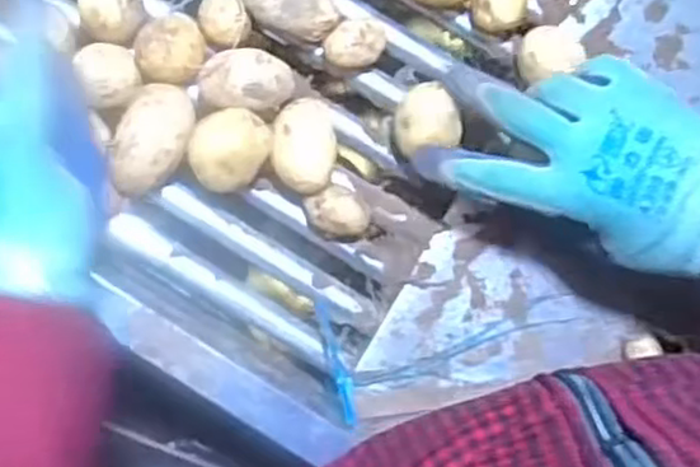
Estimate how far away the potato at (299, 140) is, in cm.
50.0
